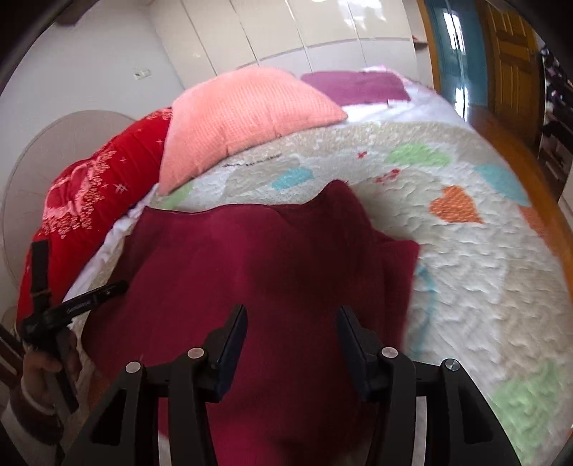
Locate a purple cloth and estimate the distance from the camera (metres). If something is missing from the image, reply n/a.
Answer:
(355, 86), 0.467 m
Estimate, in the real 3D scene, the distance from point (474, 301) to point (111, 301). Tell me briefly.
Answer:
The real-world distance between point (474, 301) and point (111, 301) is approximately 0.398 m.
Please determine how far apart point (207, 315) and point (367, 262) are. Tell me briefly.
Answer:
A string stretched from point (207, 315) to point (367, 262) would measure 0.132 m.
